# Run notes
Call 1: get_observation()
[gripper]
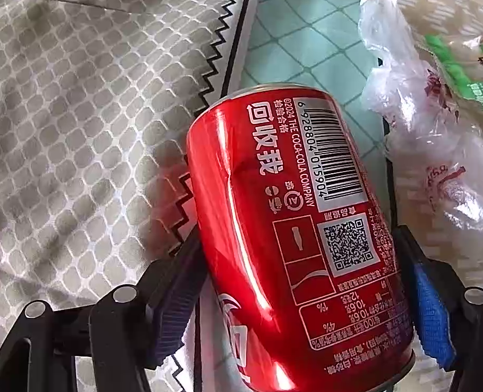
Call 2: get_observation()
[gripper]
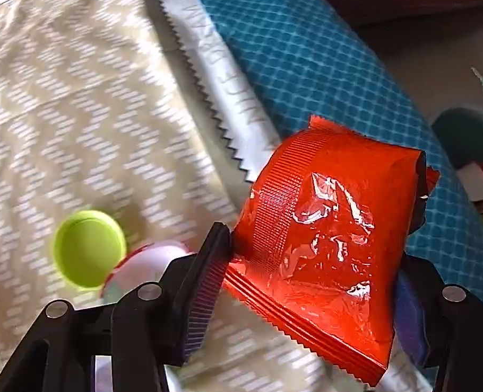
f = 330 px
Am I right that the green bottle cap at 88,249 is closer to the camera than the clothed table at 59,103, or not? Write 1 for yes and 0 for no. 1
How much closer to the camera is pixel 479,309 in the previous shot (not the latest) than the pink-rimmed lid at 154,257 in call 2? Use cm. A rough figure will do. 14
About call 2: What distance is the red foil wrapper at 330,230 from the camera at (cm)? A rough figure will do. 9
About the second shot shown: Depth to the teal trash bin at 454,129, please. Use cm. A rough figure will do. 41
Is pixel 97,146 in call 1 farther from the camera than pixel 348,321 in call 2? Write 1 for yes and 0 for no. 1
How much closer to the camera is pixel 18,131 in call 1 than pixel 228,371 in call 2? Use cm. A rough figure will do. 4
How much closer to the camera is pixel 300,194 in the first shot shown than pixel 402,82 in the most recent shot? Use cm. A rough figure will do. 89
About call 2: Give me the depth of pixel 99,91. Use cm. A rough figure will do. 27
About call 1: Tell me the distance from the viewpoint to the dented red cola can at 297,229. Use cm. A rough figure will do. 8
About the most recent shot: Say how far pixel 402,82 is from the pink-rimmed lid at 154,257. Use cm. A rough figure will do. 107
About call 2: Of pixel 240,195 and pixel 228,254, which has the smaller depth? pixel 228,254
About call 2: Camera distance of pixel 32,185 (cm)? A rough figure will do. 23
